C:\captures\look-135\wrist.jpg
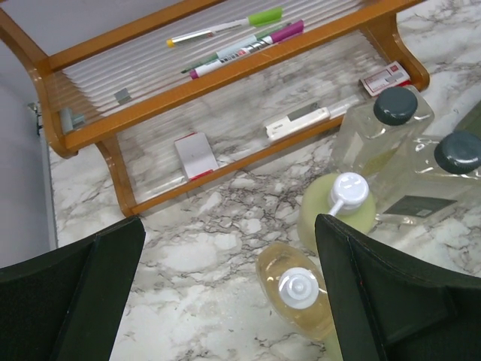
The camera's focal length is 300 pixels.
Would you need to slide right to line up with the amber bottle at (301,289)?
Yep
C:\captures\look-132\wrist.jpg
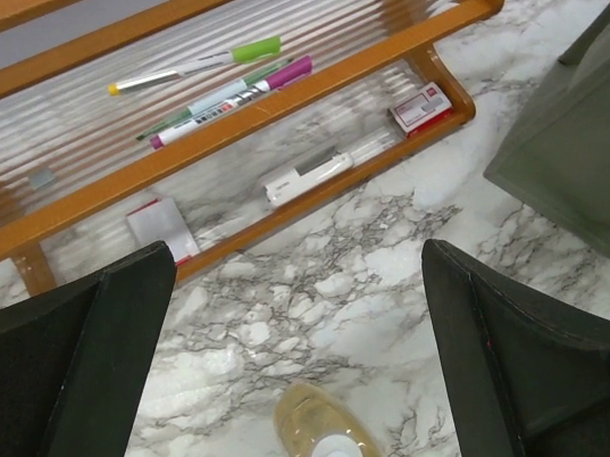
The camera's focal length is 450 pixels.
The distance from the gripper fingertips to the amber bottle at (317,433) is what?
Roughly 6.6 inches
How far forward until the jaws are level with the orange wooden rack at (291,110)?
Roughly 7.7 inches
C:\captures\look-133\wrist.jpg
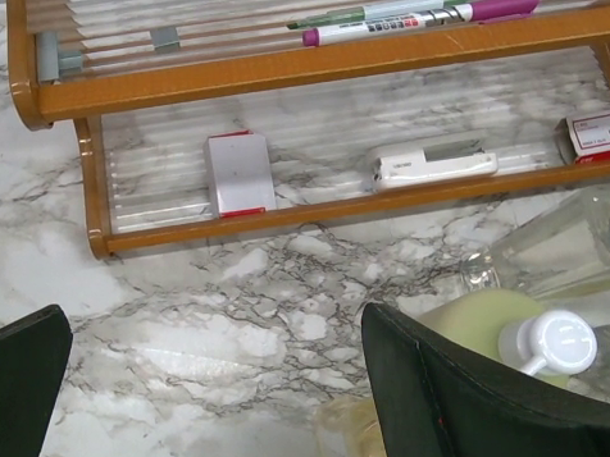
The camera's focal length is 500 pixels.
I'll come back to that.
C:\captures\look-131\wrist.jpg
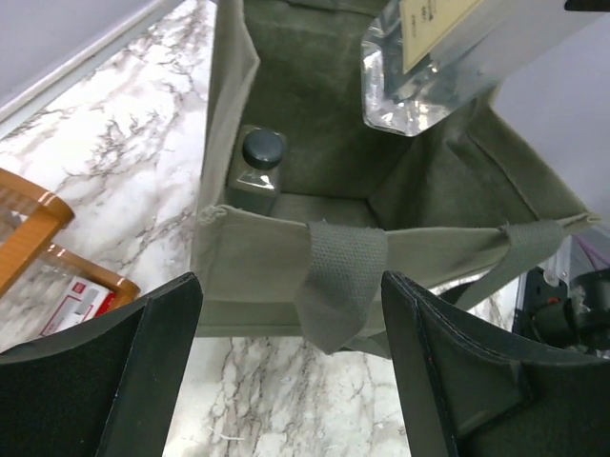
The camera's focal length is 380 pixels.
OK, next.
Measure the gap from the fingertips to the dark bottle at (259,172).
Roughly 7.7 inches
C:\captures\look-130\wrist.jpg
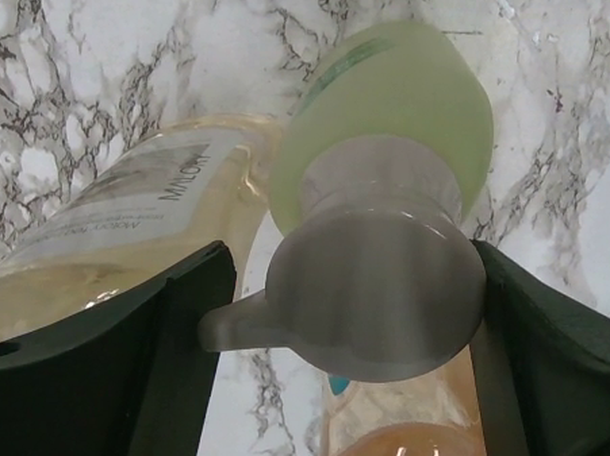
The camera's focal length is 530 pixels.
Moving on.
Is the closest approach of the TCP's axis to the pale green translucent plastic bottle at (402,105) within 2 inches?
Yep
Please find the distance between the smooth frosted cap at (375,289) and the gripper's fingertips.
Roughly 1.3 inches
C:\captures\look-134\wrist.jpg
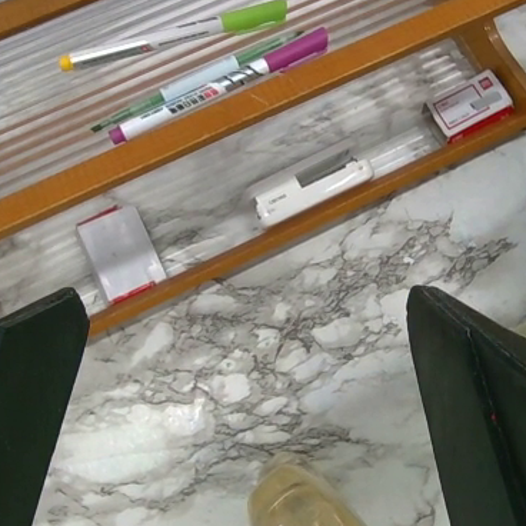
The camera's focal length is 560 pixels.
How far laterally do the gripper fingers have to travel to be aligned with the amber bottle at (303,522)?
Right: 0.9 inches
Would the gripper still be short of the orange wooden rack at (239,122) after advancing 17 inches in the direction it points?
Nope
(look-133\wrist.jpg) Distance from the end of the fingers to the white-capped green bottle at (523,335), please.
Roughly 6.9 inches
